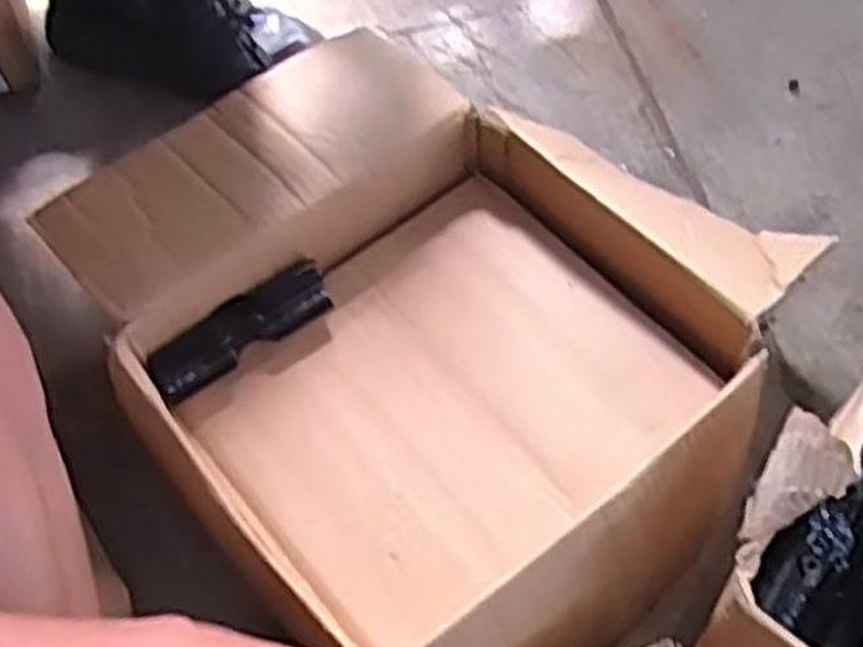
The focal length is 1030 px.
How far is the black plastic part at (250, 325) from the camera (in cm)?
71.5
